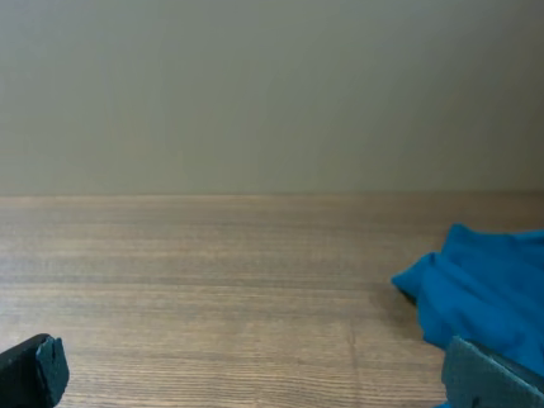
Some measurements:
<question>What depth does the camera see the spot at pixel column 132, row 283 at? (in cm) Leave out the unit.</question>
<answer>42.6</answer>
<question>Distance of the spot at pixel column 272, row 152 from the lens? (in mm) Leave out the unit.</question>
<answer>597</answer>
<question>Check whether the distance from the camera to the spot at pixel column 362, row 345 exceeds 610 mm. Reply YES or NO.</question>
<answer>NO</answer>
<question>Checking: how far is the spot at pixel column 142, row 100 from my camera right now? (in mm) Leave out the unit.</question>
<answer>562</answer>
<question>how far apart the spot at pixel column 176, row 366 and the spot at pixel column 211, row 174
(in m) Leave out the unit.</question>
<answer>0.338</answer>
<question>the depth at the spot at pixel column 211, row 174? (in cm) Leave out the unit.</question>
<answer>61.4</answer>
